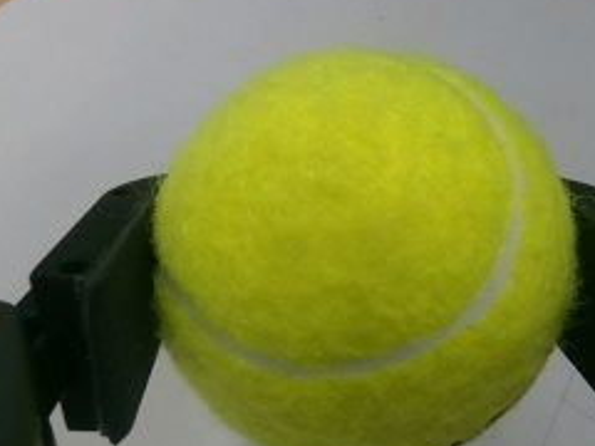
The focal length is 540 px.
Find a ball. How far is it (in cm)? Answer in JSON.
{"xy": [363, 253], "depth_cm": 7.4}
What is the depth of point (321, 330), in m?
0.075
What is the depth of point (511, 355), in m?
0.076
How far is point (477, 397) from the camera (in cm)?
7.8
